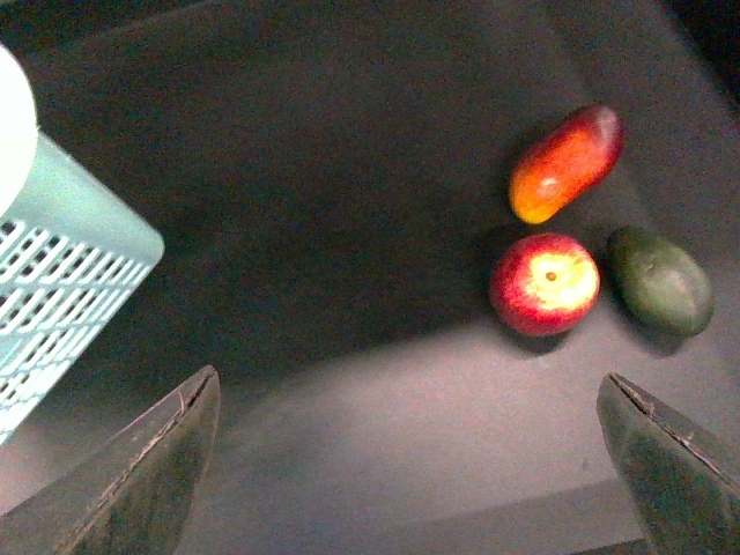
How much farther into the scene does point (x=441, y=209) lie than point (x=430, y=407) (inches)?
2.3 inches
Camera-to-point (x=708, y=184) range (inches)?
15.8 inches
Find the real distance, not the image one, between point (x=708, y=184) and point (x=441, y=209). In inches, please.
9.2 inches
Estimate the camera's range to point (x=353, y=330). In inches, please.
15.7 inches
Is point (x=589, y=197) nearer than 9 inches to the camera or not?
nope
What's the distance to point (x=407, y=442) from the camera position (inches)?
14.3 inches
